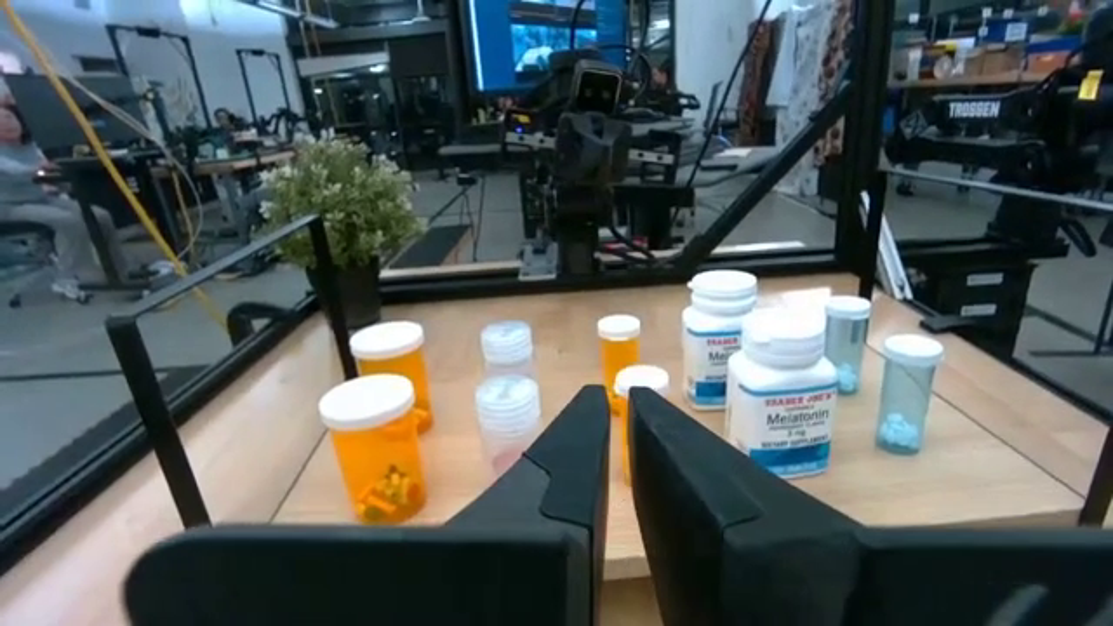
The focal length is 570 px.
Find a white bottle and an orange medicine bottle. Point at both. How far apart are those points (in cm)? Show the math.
White bottle: at (783, 393), depth: about 27.4 cm
Orange medicine bottle: at (366, 407), depth: about 26.9 cm
Gap across the image: about 20.2 cm
Depth gap = 27.4 - 26.9 = 0.5 cm
Straight-line distance = sqrt(gap across the image^2 + depth gap^2) = sqrt(20.2^2 + 0.5^2) = 20.2 cm
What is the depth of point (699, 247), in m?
0.759
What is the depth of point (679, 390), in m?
0.399
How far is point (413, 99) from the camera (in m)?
4.465
